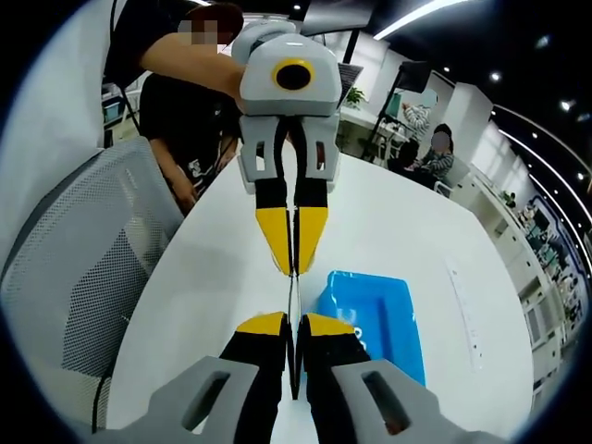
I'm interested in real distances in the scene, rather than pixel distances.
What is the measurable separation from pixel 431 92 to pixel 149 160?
196.26 inches

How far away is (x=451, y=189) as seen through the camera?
5.379ft

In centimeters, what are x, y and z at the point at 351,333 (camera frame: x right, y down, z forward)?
(2.5, 5.0, 7.9)

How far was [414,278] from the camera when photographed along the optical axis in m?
0.320

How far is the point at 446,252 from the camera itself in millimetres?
416

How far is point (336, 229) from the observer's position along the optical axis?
0.364 metres

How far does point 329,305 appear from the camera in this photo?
204 millimetres

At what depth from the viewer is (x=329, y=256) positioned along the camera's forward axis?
1.024ft

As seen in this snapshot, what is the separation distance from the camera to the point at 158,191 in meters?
0.240

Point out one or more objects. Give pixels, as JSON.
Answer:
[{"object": "grey mesh chair", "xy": [84, 278]}, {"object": "tweezers", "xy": [294, 296]}]

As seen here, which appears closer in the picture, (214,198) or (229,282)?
(229,282)

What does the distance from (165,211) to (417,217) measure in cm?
61.3

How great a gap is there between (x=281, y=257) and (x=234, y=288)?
140 millimetres

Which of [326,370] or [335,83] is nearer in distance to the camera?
[326,370]

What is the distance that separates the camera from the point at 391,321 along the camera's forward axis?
23.2 cm

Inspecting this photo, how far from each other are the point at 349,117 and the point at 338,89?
2.036 meters

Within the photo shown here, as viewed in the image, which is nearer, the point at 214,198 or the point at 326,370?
the point at 326,370

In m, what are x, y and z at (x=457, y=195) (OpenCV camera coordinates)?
(2.714, -0.514, 2.461)
